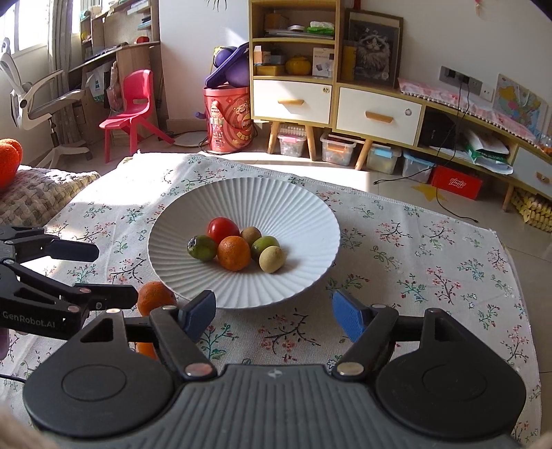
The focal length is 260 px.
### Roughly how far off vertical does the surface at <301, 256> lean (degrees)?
60 deg

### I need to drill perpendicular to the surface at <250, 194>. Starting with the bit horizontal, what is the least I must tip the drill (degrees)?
63 deg

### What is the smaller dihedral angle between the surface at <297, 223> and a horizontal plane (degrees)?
27 deg

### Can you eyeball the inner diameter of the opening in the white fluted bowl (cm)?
19.6 centimeters

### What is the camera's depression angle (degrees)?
40 deg

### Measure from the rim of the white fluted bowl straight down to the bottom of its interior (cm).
3.3 centimeters

